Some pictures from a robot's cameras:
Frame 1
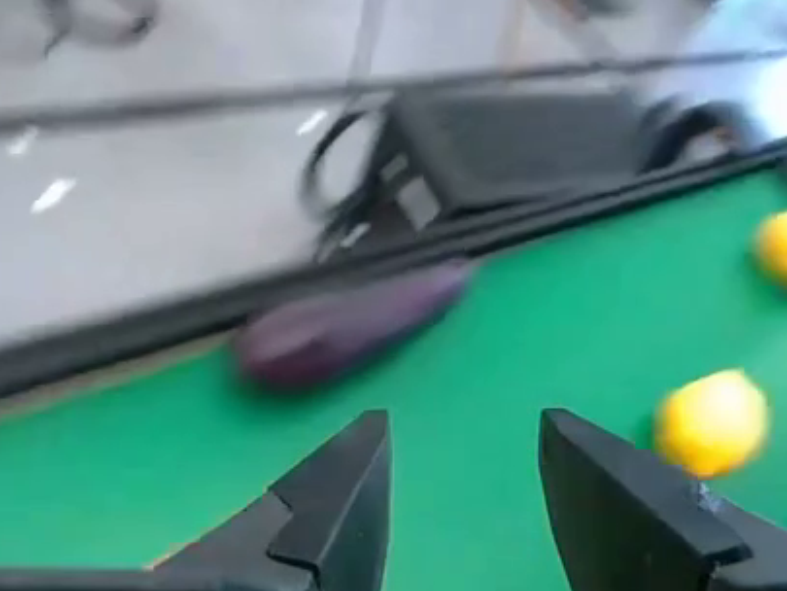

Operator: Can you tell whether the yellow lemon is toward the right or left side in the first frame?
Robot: right
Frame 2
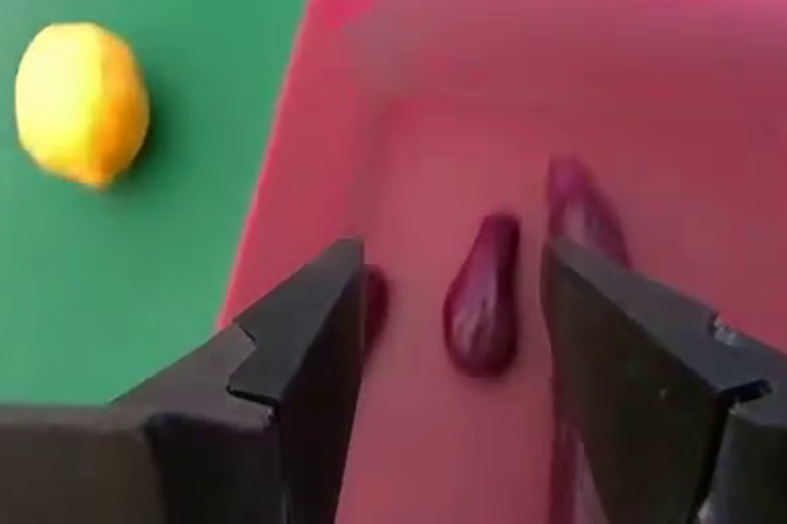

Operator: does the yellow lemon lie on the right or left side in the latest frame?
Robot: left
